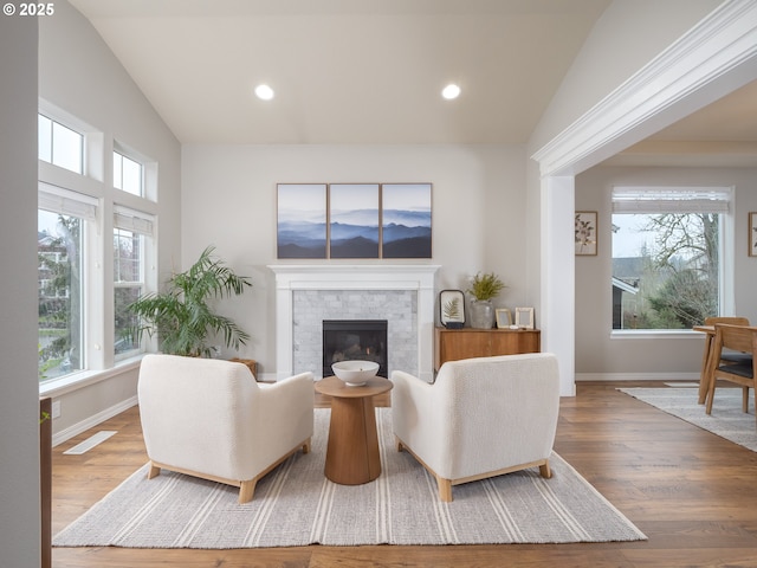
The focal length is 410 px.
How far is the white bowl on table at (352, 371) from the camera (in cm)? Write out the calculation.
Edge pixels: (331, 367), (379, 367)
Real span ≈ 29.4 cm
Span in pixels = 379 - 331 = 48 px
Distance = focal length · real span / span in pixels = 410 · 29.4 / 48 = 251.1 cm
